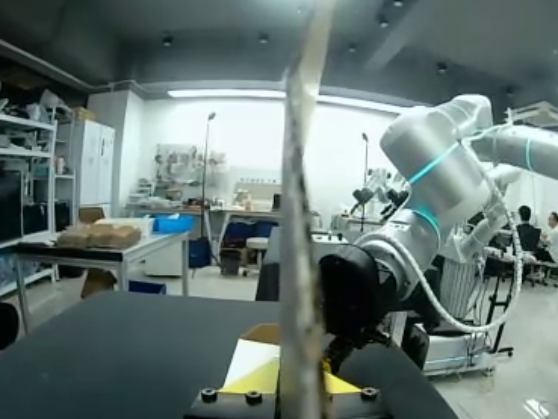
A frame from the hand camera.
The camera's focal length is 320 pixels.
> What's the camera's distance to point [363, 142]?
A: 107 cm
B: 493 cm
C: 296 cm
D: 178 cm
B
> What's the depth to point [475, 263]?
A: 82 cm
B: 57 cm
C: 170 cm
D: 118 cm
C
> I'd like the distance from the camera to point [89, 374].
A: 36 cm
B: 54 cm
A
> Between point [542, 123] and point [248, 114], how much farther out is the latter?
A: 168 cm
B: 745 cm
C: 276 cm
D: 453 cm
A
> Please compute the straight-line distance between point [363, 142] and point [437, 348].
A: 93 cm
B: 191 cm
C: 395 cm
C
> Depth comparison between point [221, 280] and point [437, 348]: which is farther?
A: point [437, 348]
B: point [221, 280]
B
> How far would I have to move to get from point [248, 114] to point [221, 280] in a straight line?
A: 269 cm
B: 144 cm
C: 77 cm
A
